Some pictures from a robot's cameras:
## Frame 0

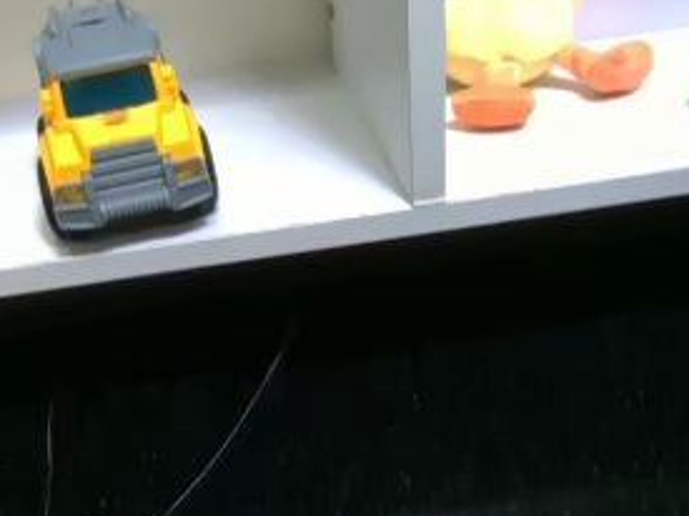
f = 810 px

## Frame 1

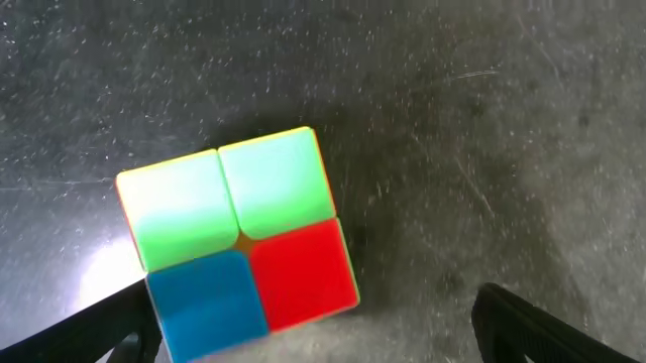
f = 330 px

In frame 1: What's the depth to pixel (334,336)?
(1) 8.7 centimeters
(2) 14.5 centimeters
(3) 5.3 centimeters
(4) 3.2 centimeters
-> 2
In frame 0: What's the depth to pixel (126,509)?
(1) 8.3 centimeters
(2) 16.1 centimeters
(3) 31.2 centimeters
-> 3
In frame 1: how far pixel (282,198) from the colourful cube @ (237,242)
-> 1.7 centimeters
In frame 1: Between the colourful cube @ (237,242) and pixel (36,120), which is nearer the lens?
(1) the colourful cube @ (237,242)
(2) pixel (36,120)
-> 1
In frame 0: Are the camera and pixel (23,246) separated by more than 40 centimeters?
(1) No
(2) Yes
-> 1
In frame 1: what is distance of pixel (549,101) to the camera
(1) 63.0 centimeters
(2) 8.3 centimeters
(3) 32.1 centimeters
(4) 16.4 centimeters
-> 4
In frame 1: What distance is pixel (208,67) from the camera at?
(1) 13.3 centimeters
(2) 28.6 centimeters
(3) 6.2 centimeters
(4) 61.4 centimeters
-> 1
